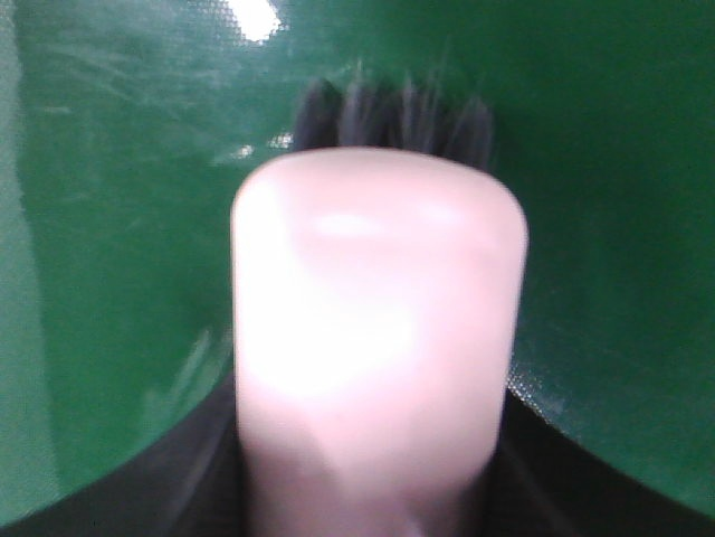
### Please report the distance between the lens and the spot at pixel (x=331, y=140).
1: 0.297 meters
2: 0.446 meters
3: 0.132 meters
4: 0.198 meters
3

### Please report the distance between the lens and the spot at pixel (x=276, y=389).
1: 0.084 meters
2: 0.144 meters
1

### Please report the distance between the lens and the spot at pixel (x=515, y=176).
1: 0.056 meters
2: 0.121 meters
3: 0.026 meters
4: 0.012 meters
2

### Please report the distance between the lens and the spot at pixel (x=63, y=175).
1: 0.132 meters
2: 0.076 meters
1

